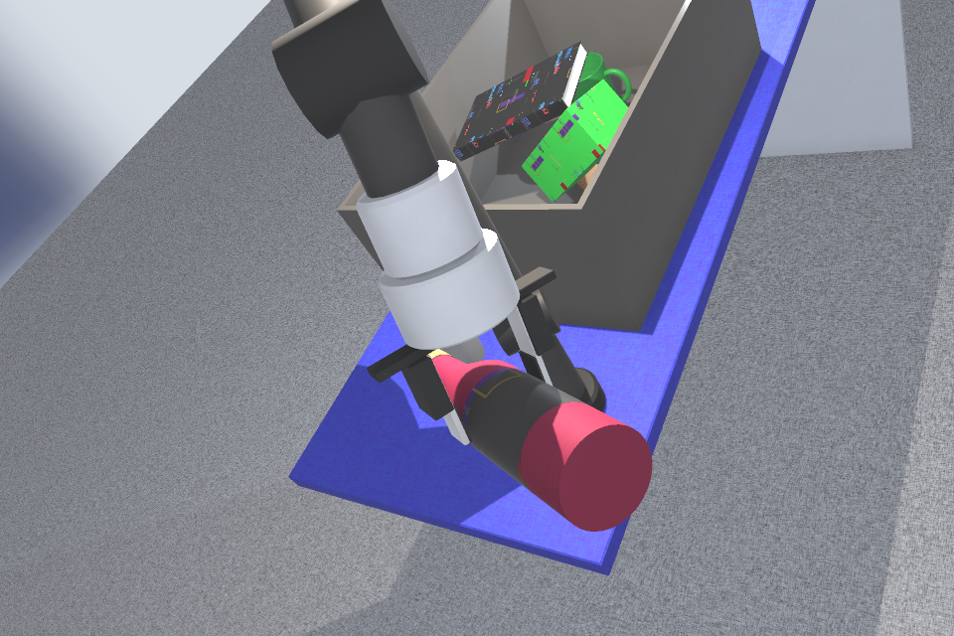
Check the photo: how much farther is the box at pixel (575, 141) than the bottle at pixel (550, 441), in centimeters?
64.7
Check the photo: how much farther is the spot at (533, 196) than the spot at (576, 175), in centimeters?
18.2
Check the photo: how much farther is the spot at (649, 53) than the spot at (555, 433), in centimeters?
96.4
What is the depth value of the spot at (713, 80), in centimeters?
113.1
The spot at (666, 148) and the spot at (785, 73): which of them is farther from the lens?
spot at (785, 73)
How far is the book at pixel (522, 102) from me, looking through this camera, in centimeters?
114.3
